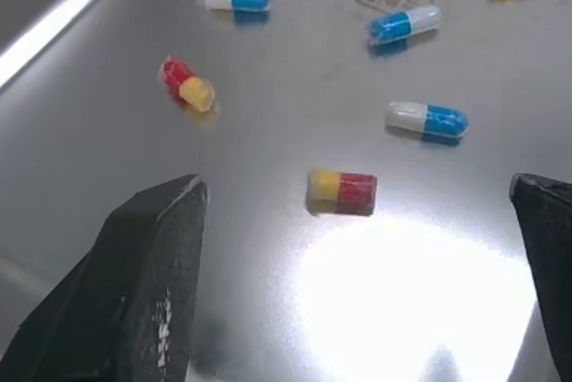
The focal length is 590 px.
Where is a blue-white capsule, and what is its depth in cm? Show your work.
Pixel: (430, 119)
Edge pixels: (388, 112), (465, 125)
Span in pixels = sqrt((465 - 388)^2 + (125 - 112)^2) = 78 px
Physical span: about 2.0 cm
Depth = focal length * physical span / span in pixels = 590 * 2.0 / 78 = 15.1 cm
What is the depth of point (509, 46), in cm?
17.0
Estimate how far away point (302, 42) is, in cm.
17.3
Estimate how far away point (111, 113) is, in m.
0.159
